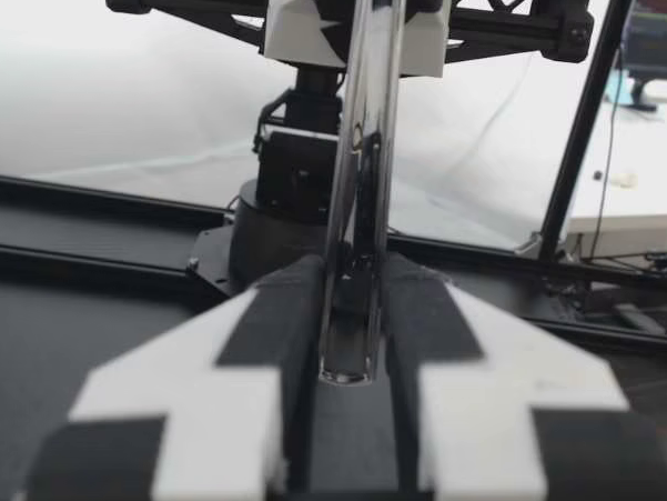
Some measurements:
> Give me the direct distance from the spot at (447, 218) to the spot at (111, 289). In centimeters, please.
Roughly 46.7 cm in a straight line.
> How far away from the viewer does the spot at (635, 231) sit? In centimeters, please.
Estimated at 102.6 cm.
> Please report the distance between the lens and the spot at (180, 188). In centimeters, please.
The depth is 94.0 cm.
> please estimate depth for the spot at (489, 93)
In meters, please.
Around 0.885 m.
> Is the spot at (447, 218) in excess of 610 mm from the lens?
Yep.
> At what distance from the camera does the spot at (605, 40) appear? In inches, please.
Its depth is about 30.1 in.
